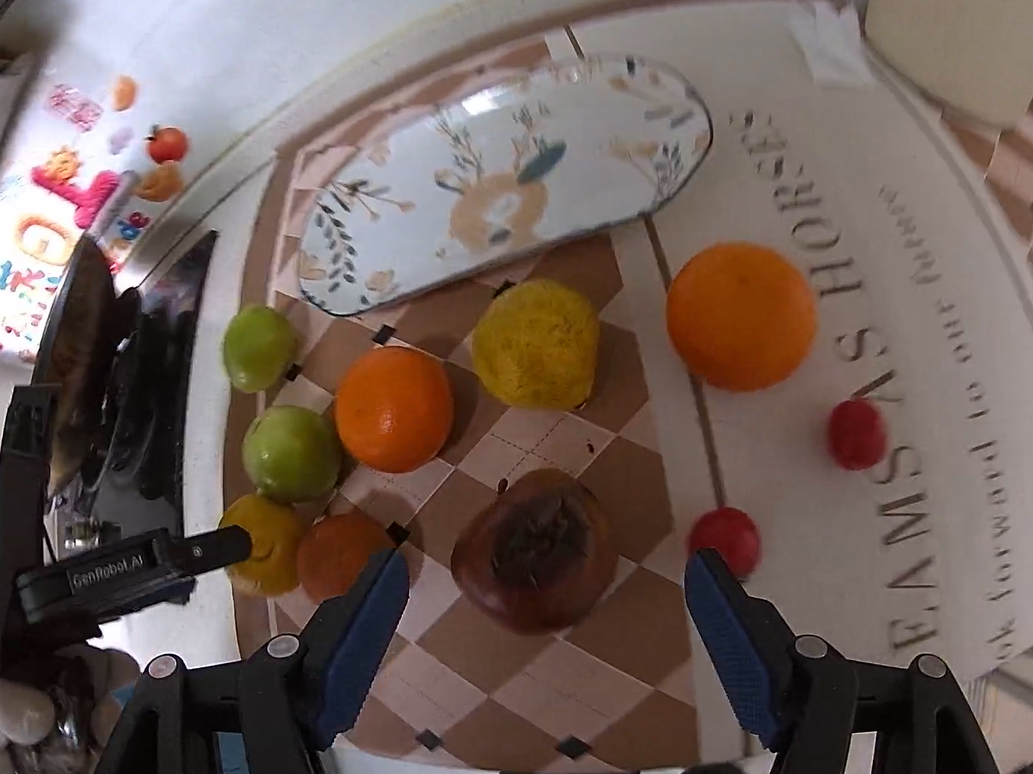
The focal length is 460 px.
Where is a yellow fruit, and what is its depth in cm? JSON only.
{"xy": [533, 349], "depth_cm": 17.3}
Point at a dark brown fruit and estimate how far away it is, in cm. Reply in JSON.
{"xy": [533, 560], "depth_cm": 15.0}
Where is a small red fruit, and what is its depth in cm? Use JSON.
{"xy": [854, 423], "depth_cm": 15.9}
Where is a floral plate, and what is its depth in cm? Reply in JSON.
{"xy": [558, 152], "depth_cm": 24.3}
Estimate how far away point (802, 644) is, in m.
0.068
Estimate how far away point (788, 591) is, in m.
0.173
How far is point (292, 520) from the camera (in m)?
0.227
